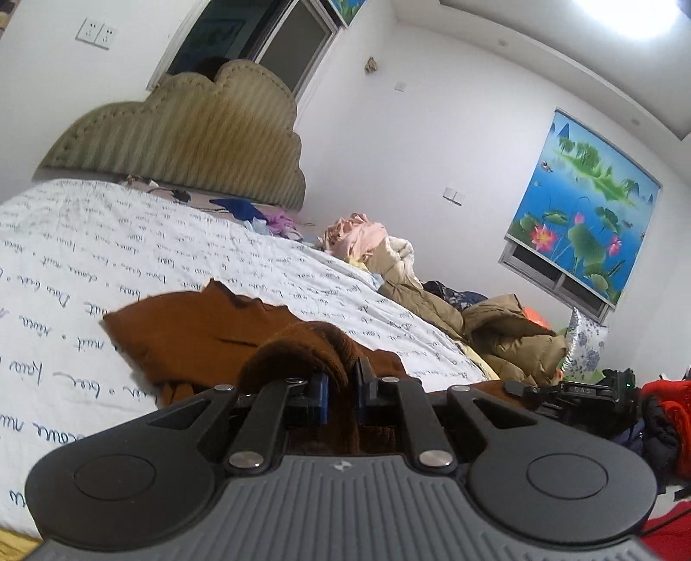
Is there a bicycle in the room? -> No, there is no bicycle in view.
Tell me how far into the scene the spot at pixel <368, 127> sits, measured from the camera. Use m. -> About 2.56 meters from the camera.
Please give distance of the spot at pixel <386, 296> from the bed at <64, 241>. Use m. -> About 0.84 meters, straight-line.
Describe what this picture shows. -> A gripper reaches toward a brown garment lying on a white sheet printed with black writing, with piled clothes, a padded headboard and a blue lotus-patterned blind behind it.
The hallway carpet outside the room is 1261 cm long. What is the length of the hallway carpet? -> 1261 cm
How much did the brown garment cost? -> I can't tell what the brown garment cost from a photo.
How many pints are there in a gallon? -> 8 pints
